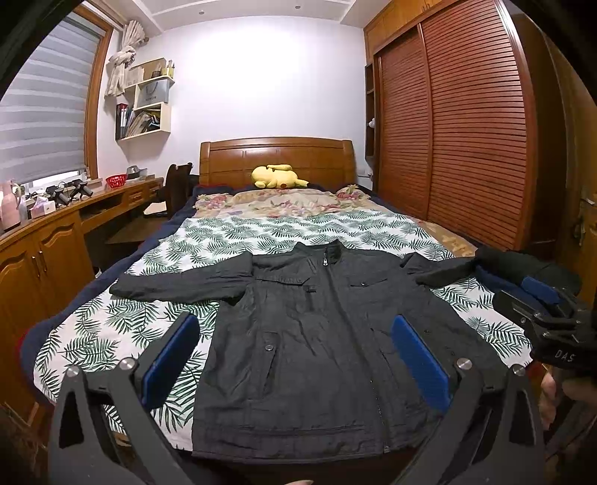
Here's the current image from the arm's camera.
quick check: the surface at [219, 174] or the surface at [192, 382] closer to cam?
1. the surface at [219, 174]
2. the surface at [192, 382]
2
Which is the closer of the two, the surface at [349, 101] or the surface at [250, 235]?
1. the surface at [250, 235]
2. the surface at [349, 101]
1
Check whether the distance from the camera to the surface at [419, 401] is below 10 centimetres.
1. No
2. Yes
1
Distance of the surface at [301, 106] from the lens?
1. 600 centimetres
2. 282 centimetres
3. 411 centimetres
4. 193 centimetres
4
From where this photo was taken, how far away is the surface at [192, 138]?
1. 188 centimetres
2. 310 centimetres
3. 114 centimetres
1
